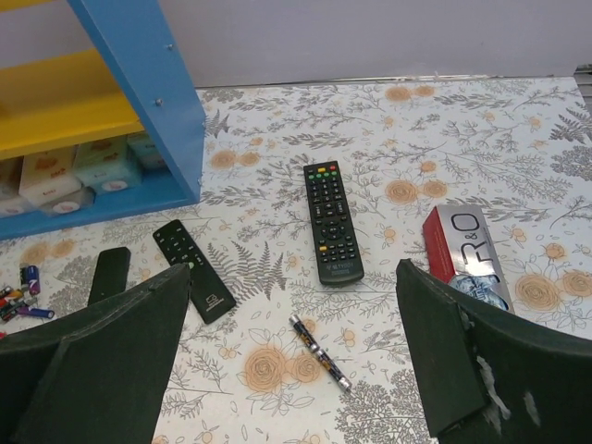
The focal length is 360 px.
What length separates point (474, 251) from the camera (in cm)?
34.1

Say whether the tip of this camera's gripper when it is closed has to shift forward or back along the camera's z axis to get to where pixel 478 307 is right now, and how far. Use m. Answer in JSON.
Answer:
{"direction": "back", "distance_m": 0.052}

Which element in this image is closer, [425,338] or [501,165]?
[425,338]

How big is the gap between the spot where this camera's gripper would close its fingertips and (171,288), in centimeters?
4.8

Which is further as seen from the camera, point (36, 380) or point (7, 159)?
point (7, 159)

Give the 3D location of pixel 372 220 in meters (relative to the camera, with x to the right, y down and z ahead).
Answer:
(0.091, -0.007, 0.437)

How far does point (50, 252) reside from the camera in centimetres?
48.5

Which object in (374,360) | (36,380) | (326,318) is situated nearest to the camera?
(36,380)

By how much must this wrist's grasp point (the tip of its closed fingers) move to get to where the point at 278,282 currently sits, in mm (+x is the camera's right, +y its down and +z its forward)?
(-18, 44, 258)

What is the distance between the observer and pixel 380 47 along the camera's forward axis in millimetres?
581

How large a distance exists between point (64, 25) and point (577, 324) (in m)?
0.81

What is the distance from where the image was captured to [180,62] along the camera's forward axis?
50.3cm

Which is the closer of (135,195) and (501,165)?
(501,165)

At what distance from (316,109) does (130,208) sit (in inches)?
12.42

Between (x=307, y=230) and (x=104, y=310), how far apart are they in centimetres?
35.4

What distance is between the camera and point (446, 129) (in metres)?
0.51

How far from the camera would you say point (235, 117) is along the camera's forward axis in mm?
598

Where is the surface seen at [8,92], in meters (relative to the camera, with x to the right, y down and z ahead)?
(-0.375, -0.173, 0.468)

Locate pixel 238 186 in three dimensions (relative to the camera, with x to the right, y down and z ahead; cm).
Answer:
(-8.1, -5.5, 50.5)

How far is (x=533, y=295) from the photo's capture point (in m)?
0.35

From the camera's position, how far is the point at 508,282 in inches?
14.40

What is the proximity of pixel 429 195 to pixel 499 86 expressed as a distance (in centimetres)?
24.4

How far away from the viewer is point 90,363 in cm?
7.8

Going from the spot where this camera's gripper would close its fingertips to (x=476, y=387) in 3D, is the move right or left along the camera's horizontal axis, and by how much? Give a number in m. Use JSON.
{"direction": "right", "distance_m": 0.043}

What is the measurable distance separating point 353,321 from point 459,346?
0.930 feet

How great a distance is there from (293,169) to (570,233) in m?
0.33

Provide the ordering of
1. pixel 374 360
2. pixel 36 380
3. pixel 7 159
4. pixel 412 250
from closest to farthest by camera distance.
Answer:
pixel 36 380 < pixel 374 360 < pixel 412 250 < pixel 7 159
